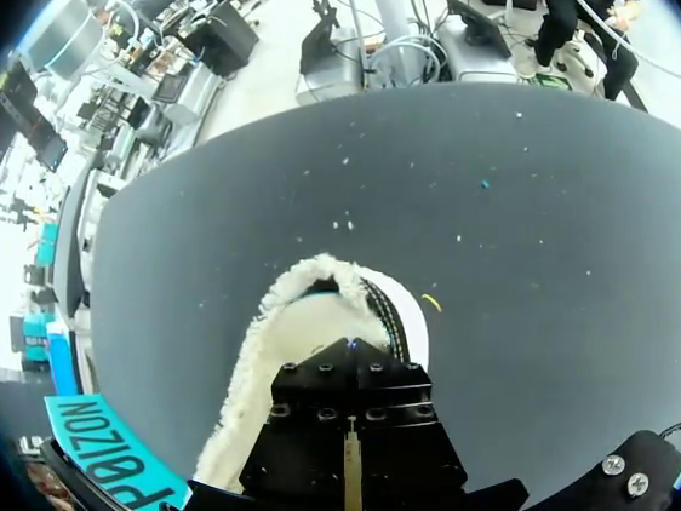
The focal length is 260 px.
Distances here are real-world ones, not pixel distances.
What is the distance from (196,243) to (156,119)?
2.137 m

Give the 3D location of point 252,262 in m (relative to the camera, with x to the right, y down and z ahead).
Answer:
(-0.060, 0.005, 0.168)

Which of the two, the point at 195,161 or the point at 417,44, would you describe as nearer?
the point at 195,161

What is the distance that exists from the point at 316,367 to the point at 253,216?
4.99 inches

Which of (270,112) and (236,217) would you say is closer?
(236,217)

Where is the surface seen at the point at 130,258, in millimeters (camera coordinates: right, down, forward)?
(-266, 5, 243)

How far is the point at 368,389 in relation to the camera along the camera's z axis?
0.072 m

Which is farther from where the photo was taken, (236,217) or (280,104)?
(280,104)

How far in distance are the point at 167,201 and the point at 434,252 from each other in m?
0.259

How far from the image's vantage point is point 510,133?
0.123 meters

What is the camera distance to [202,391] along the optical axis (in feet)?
0.557

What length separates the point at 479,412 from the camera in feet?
0.347

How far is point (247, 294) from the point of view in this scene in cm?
16.6

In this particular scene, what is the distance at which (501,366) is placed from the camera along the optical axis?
107 mm

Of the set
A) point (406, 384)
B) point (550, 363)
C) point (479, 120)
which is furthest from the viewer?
point (479, 120)

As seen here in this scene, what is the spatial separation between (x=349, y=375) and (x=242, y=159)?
18.5cm

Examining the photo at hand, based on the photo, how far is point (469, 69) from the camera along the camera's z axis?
58.4cm

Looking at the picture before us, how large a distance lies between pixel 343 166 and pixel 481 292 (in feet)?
0.366

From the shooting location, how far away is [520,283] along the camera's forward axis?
0.111 meters

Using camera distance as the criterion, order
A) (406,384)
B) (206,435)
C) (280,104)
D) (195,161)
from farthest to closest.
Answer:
1. (280,104)
2. (195,161)
3. (206,435)
4. (406,384)

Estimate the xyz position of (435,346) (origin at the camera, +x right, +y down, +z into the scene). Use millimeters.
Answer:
(49, 48, 122)

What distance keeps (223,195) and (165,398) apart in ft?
0.706

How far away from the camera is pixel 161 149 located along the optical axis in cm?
144.5
